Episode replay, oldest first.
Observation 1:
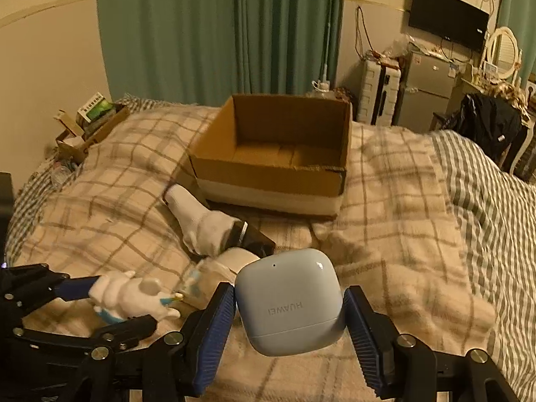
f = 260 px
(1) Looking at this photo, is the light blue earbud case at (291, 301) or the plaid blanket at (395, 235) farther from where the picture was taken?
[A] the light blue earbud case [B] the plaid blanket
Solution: B
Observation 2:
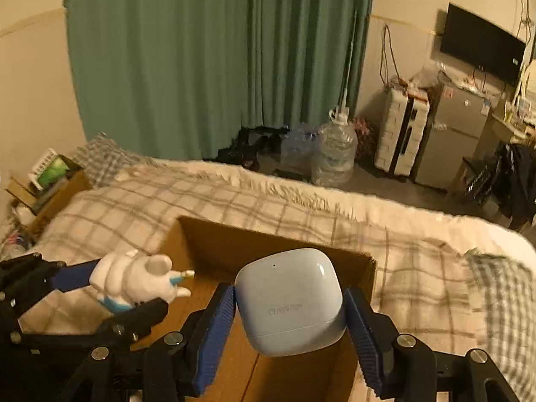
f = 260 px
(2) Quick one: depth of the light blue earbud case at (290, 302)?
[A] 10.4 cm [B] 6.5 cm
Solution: A
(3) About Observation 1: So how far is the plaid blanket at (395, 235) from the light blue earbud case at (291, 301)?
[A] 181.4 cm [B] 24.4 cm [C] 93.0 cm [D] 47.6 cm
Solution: B
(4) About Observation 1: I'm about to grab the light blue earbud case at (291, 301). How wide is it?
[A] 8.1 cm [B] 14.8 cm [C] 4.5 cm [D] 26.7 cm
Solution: C
